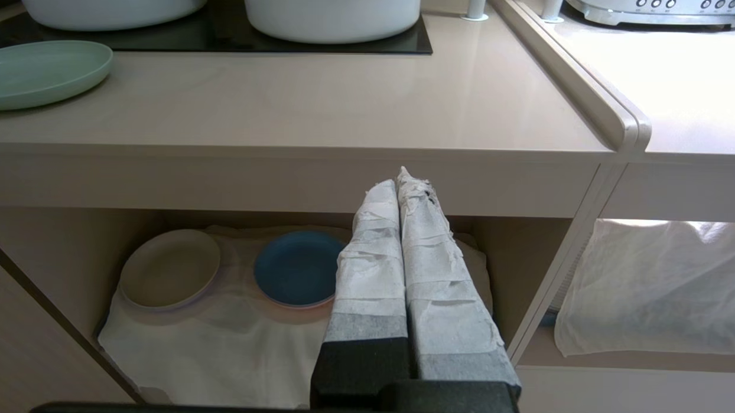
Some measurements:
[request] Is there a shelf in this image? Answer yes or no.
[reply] yes
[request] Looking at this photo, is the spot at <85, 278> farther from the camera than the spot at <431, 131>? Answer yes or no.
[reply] yes
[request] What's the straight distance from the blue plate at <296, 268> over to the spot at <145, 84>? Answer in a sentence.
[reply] The blue plate at <296, 268> and the spot at <145, 84> are 0.420 m apart.
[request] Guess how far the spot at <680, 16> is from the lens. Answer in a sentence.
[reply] The depth of the spot at <680, 16> is 0.663 m.
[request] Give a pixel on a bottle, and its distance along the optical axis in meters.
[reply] I don't see any bottle in this image.
